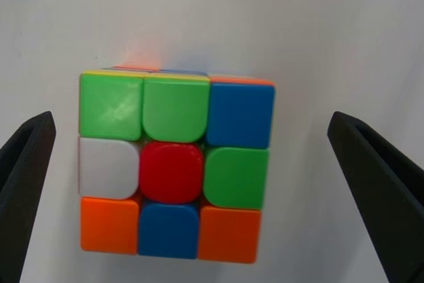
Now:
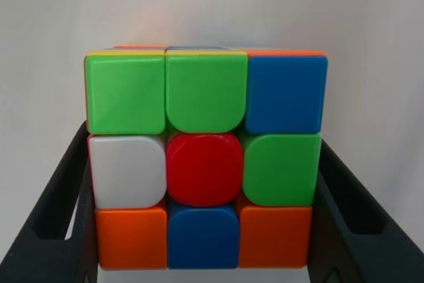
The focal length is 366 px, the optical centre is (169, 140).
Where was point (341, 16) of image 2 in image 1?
[269, 16]
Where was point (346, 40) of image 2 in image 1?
[273, 38]
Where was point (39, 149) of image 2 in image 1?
out of view
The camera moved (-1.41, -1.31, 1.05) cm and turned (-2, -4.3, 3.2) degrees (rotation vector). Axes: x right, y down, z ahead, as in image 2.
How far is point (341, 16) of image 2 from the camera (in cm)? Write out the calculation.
Same point in image 1: (269, 16)
Lens distortion: small
With the camera's turn undone = (269, 16) rotated by (2, 4.3, -3.2) degrees = (293, -8)
Parallax in x = 293 - 341 = -48 px
Pixels from centre = 293 - 169 = 124 px
Depth = (focal length * move right - pixels from centre * move ahead) / parallax = (366 * (-1.41) - 124 * 1.05) / (-48) = (-516.06 - 130.2) / (-48) = -646.26 / (-48) = 13.5 cm
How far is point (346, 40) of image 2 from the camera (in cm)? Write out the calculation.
Same point in image 1: (273, 38)
Lens distortion: small
With the camera's turn undone = (273, 38) rotated by (2, 4.3, -3.2) degrees = (298, 15)
Parallax in x = 298 - 346 = -48 px
Pixels from centre = 298 - 169 = 129 px
Depth = (focal length * move right - pixels from centre * move ahead) / parallax = (366 * (-1.41) - 129 * 1.05) / (-48) = (-516.06 - 135.45) / (-48) = -651.51 / (-48) = 13.6 cm
